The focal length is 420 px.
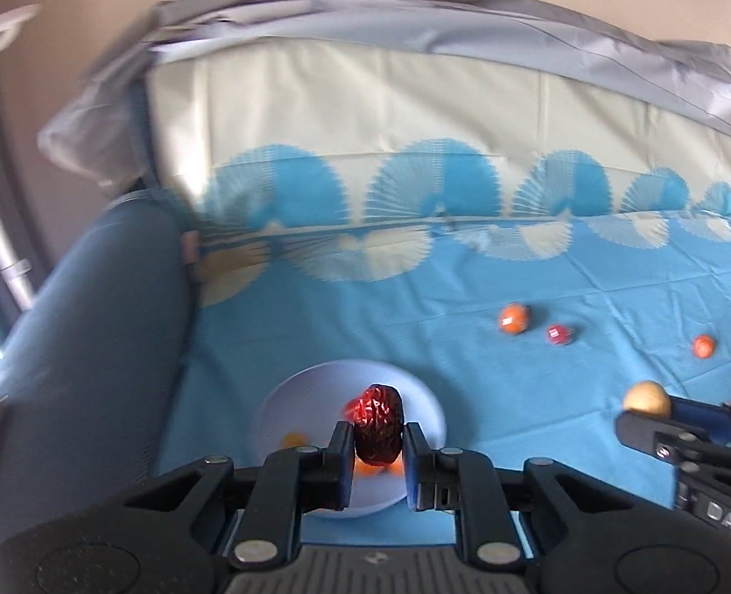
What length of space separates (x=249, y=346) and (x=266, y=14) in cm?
55.4

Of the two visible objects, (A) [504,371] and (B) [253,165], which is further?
(B) [253,165]

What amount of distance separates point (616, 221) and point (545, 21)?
460 mm

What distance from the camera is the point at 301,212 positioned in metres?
0.713

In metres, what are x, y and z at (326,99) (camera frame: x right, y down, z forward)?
(-0.068, -0.338, 0.646)

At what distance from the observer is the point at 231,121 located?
0.631 m

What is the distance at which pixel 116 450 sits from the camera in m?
0.314

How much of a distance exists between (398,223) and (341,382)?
0.375 meters

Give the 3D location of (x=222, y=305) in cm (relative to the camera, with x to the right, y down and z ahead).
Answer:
(-22.9, 1.0, 63.8)

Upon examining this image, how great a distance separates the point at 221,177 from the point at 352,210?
0.237 metres

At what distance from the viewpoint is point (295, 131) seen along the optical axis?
65.7 centimetres

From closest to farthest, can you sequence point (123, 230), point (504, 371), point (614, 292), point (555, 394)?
point (555, 394) < point (504, 371) < point (123, 230) < point (614, 292)

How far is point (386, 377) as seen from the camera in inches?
18.49

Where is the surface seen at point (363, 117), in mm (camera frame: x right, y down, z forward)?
(-6, -310, 669)

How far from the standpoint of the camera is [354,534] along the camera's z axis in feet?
1.077

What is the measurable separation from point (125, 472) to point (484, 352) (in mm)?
443

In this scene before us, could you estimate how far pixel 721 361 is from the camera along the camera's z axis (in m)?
0.453

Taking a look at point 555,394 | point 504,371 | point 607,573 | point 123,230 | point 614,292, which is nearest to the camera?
point 607,573

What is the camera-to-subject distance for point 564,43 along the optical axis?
639mm

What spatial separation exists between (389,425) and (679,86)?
1099 mm

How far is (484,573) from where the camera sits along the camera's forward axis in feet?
0.168

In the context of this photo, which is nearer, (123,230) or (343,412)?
(343,412)

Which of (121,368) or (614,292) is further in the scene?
(614,292)
